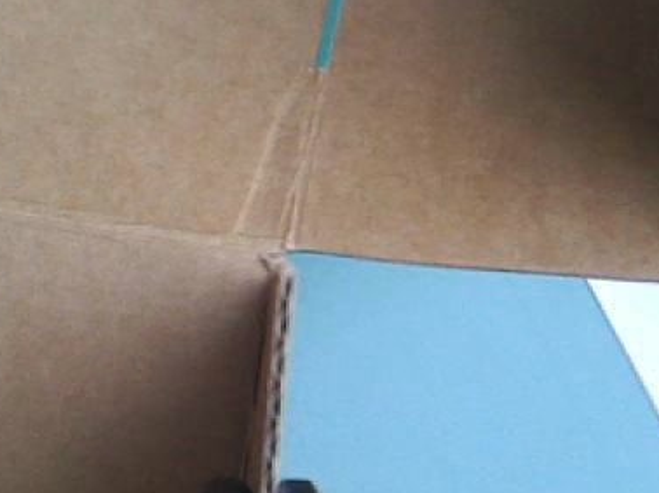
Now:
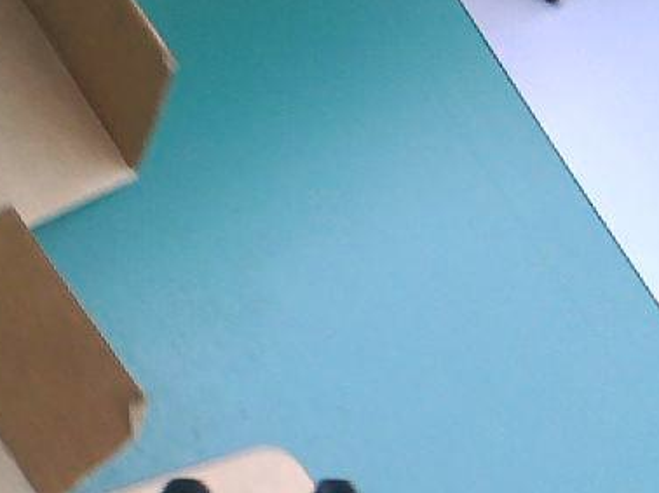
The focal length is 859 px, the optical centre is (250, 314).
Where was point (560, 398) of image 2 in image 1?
[478, 368]
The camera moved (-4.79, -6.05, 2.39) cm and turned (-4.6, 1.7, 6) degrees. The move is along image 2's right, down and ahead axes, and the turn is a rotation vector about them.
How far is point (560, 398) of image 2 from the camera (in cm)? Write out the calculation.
In image 1: (478, 368)
Lens distortion: small
Corrected for the turn = (478, 368) rotated by (4.6, -1.7, -6) degrees = (452, 276)
Disparity in y = 276 - 398 = -122 px
Pixels from centre = 276 - 314 = -38 px
Depth = (focal length * move down - pixels from centre * move ahead) / disparity = (859 * (-6.05) - (-38) * 2.39) / (-122) = (-5196.95 - (-90.82)) / (-122) = -5106.13 / (-122) = 41.9 cm
